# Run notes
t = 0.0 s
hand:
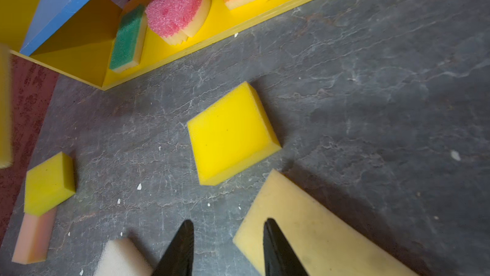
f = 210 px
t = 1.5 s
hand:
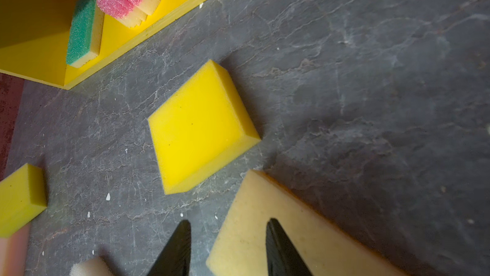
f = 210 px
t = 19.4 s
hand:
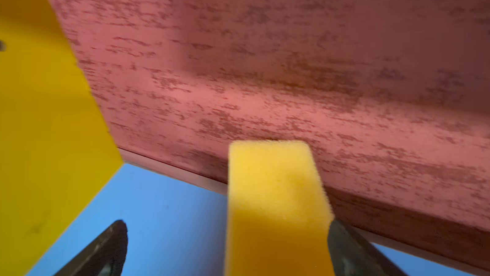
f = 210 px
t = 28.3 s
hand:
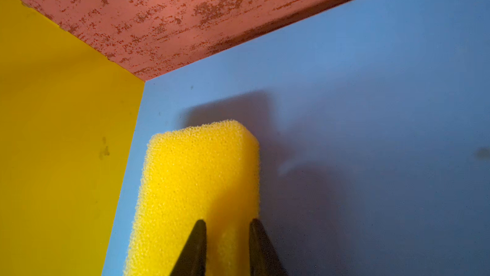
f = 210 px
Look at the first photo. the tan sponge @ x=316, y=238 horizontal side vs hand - Right
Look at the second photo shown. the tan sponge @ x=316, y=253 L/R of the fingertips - Right
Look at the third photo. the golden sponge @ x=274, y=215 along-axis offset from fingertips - 3.4 centimetres
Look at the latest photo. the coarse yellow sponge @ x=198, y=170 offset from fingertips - 1.2 centimetres to the left, 1.7 centimetres up, 1.9 centimetres forward
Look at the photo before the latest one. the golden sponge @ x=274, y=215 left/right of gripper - Right
